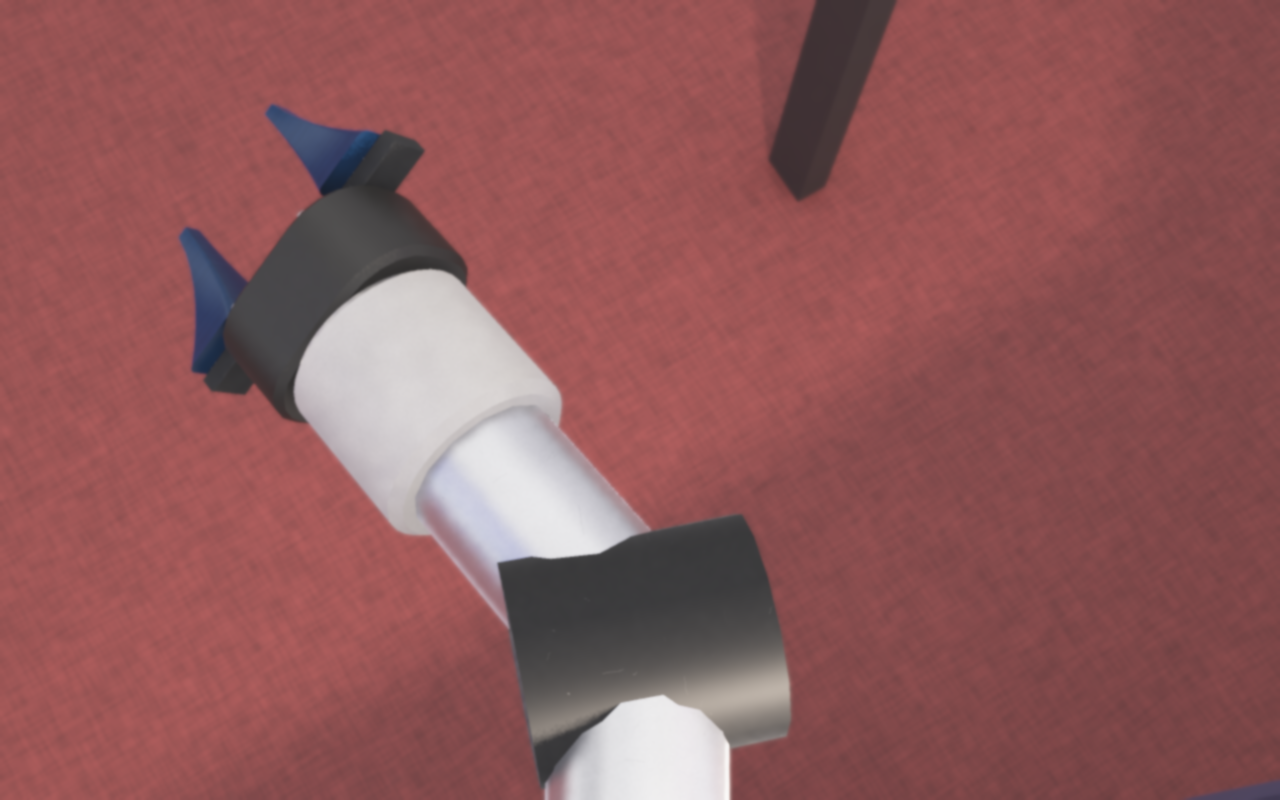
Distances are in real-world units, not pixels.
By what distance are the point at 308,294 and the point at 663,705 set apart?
0.508ft

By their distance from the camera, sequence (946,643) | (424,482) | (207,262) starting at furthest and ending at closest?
(946,643)
(207,262)
(424,482)

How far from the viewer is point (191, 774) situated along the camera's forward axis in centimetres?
142.6

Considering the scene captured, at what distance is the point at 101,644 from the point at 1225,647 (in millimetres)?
978

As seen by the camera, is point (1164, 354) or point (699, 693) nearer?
point (699, 693)

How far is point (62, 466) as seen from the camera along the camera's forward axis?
4.910 feet

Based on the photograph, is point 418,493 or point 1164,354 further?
point 1164,354

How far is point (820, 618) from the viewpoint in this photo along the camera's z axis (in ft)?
4.904

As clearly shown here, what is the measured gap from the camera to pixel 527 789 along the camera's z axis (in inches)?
56.60

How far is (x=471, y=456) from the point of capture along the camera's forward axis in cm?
45.1

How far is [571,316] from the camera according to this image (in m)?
1.565

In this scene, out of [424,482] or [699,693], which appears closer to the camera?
[699,693]

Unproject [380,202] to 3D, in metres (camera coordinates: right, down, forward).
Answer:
(-0.074, -0.056, 0.487)

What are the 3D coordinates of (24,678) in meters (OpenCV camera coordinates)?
(-0.520, 0.235, 1.441)

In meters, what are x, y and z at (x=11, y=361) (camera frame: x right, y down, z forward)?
(-0.561, -0.034, 1.522)

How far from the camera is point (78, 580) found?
1468 mm

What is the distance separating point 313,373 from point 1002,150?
1270 mm

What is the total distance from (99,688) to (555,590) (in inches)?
44.29

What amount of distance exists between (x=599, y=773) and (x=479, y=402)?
10.4cm

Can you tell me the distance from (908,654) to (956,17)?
633 mm

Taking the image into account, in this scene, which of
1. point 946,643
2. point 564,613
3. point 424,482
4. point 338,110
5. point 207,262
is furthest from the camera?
point 338,110

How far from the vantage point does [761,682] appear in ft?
1.383

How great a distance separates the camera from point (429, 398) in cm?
45.3
